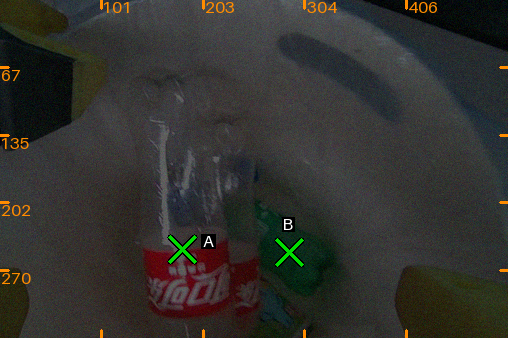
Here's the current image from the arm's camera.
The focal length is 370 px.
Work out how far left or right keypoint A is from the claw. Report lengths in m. Left by 0.017m
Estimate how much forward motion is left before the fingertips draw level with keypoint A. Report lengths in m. Roughly 0.122m
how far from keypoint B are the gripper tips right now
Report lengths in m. Roughly 0.315m
